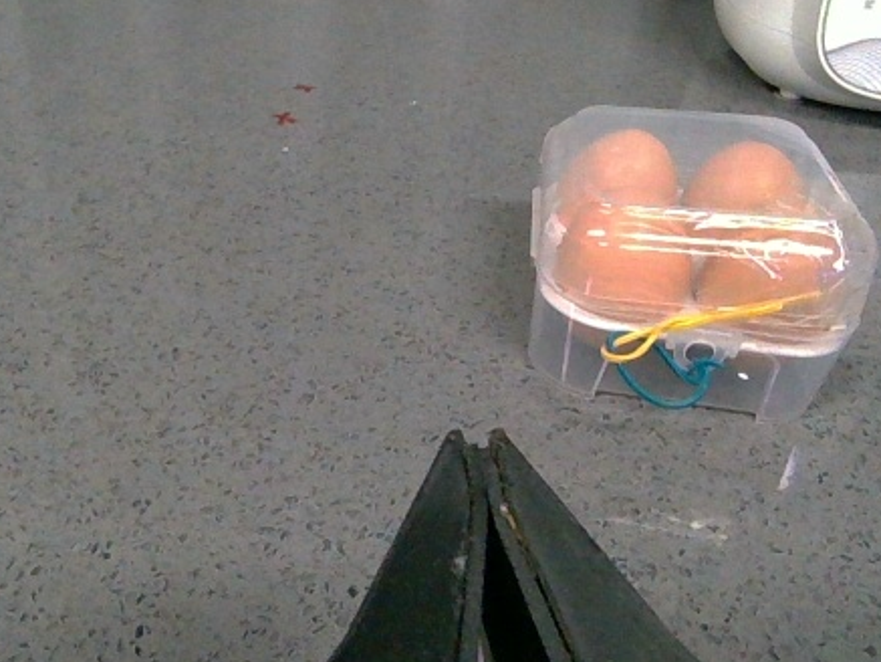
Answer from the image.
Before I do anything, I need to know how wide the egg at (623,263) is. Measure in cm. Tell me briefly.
To grasp the egg at (623,263), the gripper must open about 4.1 cm.

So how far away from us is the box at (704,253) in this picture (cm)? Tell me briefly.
The z-distance from the camera to the box at (704,253) is 24.2 cm.

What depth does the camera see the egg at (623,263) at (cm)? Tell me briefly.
The camera is separated from the egg at (623,263) by 24.4 cm.

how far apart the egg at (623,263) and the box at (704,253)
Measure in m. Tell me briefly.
The distance separating the egg at (623,263) and the box at (704,253) is roughly 0.024 m.

